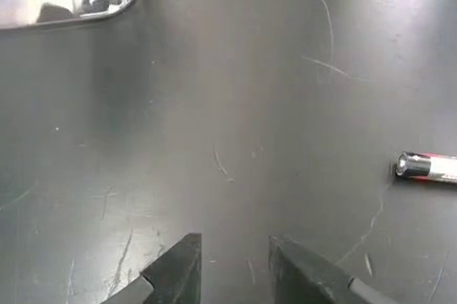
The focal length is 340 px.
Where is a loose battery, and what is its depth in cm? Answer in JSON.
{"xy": [450, 169], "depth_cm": 19.3}
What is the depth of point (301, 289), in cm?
7.8
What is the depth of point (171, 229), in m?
0.202
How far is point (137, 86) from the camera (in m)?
0.243
